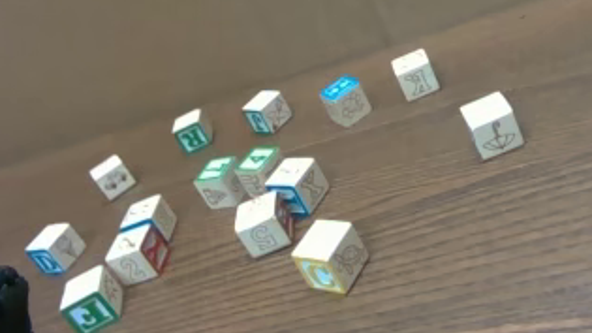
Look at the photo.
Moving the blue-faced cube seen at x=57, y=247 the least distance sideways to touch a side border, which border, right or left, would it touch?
left
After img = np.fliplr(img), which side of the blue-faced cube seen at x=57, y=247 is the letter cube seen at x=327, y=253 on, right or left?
left
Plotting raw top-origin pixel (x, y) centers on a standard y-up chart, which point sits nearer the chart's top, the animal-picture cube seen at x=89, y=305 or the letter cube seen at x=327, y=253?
the animal-picture cube
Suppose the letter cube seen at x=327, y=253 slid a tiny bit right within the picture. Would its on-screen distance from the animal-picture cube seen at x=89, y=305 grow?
yes
